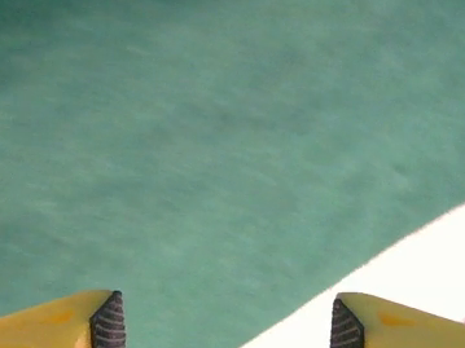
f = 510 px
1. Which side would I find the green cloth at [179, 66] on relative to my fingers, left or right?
left
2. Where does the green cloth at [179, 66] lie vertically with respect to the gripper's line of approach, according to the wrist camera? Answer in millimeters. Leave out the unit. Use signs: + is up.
+16
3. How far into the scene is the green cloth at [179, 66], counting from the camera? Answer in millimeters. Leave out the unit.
168
